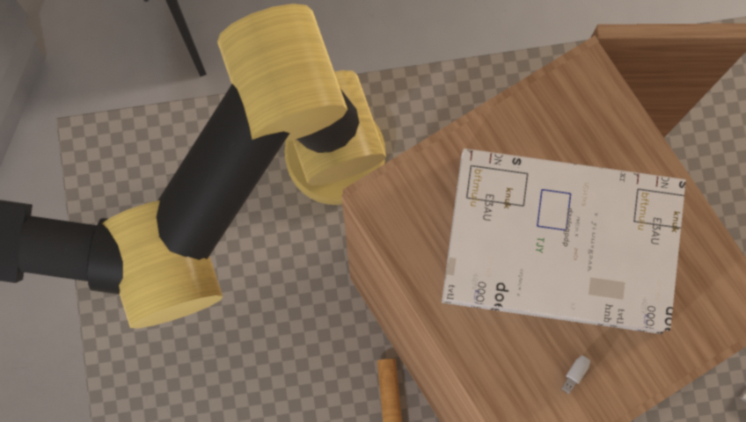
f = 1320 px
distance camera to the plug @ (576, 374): 3.8 ft
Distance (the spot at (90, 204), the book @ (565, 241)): 2.8 ft
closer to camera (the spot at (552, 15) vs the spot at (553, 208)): the spot at (553, 208)
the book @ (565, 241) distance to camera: 3.8 ft
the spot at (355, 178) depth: 5.8 ft
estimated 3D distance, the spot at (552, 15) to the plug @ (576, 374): 5.3 ft
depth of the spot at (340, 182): 5.8 ft
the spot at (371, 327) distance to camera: 5.8 ft
